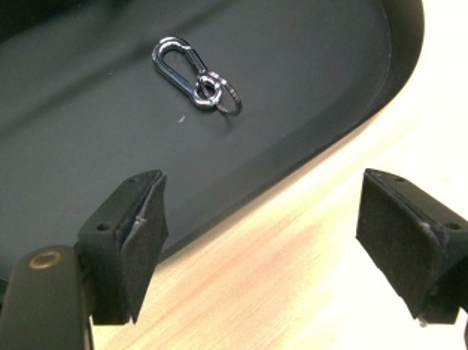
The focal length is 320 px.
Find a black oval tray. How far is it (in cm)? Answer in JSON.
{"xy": [54, 115], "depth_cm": 17.6}
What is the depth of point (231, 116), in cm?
19.0
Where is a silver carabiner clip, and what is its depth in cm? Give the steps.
Position in the image: (203, 93)
Edges: (159, 43), (230, 113)
Size in the image = √((230 − 159)² + (113 − 43)²) = 100 px
Actual size ≈ 5.9 cm
Depth = focal length × actual size ÷ size in the image = 320 × 5.9 ÷ 100 = 18.9 cm
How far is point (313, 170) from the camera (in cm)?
19.3
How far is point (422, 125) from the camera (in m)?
0.210
